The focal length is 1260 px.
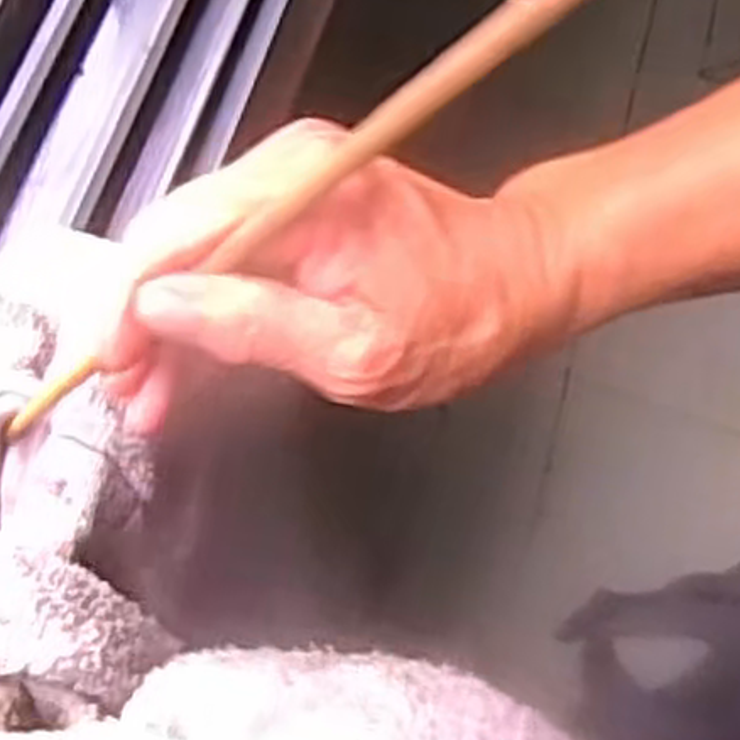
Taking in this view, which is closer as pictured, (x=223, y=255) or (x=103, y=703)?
(x=223, y=255)

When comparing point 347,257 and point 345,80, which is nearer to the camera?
point 347,257

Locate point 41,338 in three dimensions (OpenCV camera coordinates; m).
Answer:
(-0.096, -0.009, 0.371)

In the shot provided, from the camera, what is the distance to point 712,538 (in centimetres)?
69.0

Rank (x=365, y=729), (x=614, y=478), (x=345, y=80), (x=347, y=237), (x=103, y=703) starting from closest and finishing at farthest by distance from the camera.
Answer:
(x=365, y=729), (x=347, y=237), (x=103, y=703), (x=614, y=478), (x=345, y=80)

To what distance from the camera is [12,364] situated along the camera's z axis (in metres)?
0.37

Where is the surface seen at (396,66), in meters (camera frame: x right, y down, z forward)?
(0.035, -0.408, 1.671)

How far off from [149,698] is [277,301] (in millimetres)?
102

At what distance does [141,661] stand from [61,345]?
95 mm

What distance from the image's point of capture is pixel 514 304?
321mm

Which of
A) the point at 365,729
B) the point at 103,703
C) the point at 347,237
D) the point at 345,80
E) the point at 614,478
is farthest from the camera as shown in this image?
the point at 345,80

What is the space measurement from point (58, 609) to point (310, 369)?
0.10 metres

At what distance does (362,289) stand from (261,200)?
0.03m

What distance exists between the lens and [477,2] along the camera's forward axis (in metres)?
1.70

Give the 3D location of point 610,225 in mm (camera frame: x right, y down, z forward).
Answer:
(63, -38, 326)

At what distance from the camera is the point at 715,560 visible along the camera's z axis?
68.6 cm

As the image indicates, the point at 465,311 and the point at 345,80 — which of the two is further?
the point at 345,80

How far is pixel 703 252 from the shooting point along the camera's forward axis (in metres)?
0.33

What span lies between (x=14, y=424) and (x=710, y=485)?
1.447 feet

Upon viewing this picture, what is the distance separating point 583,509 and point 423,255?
0.41m

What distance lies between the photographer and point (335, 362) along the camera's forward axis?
0.31 meters

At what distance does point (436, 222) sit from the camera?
1.033 feet

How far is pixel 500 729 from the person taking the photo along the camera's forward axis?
193mm
